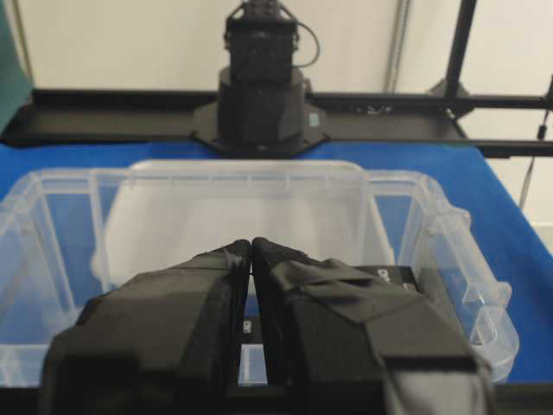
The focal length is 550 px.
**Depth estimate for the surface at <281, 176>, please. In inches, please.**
16.6 inches

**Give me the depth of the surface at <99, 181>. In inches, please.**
16.1 inches

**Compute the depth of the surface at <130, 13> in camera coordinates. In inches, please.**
50.3 inches

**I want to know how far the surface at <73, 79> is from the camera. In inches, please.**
53.7 inches

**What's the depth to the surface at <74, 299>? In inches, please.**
17.9 inches

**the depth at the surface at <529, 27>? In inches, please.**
53.1 inches

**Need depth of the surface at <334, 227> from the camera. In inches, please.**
17.4 inches

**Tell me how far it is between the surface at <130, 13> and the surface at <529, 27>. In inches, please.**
38.2 inches

